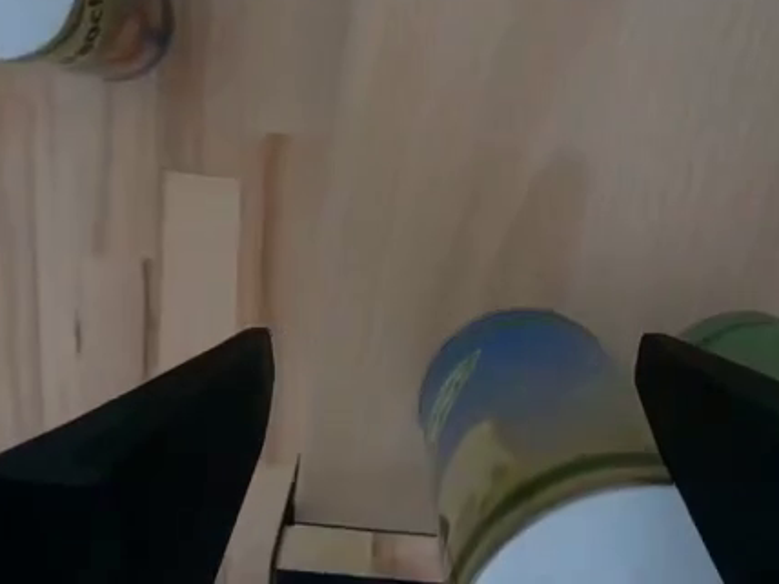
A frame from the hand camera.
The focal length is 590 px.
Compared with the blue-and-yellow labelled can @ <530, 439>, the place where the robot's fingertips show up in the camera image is higher.
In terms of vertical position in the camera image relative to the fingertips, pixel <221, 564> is further down.
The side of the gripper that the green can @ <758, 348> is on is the right.
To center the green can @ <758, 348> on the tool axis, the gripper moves 9.1 cm right and 2.8 cm down.
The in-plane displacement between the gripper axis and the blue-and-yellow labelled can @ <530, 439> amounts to 1.5 cm right and 2.6 cm down.
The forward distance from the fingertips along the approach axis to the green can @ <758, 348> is 5.9 cm.
